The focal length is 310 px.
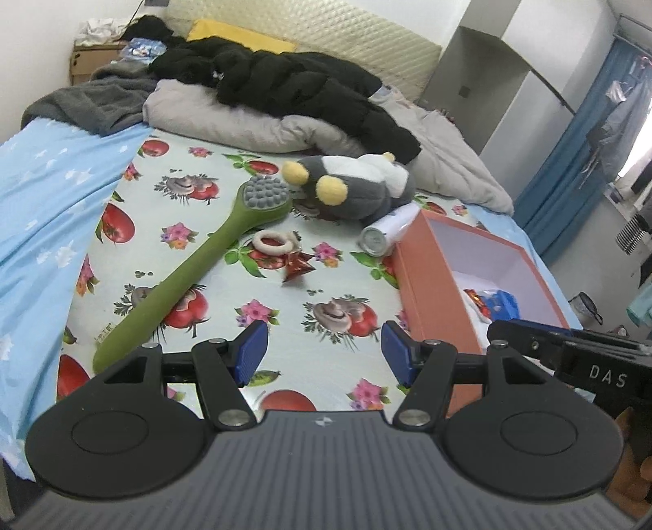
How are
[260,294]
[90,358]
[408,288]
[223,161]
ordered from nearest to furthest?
[90,358], [260,294], [408,288], [223,161]

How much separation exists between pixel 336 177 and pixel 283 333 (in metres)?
0.278

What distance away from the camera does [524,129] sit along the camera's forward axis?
69.47 inches

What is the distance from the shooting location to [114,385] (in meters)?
0.060

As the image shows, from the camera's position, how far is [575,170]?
5.763 ft

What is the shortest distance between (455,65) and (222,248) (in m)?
2.260

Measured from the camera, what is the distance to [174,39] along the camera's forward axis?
1262 millimetres

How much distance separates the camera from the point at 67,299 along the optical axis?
0.908 feet

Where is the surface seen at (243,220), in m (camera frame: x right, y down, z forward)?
(-0.132, -0.058, 0.477)

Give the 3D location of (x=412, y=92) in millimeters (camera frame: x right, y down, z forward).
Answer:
(630, -1178, 1910)

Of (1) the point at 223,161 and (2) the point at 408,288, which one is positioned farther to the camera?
(1) the point at 223,161

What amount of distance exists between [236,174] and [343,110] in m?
0.316

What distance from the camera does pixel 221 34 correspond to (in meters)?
1.326

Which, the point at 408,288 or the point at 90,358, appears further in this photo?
the point at 408,288

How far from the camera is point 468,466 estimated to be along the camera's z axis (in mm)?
41

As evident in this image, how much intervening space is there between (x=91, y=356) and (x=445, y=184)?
961mm

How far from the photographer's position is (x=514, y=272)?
0.609m

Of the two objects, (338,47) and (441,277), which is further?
(338,47)

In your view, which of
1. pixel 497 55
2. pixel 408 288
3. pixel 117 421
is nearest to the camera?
pixel 117 421

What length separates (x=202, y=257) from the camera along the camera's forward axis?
1.306ft

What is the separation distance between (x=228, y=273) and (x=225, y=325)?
89 mm

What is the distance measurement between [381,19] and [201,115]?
1.619 metres

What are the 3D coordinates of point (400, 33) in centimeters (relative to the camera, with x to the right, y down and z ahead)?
(50.5, -148.9, 159.1)
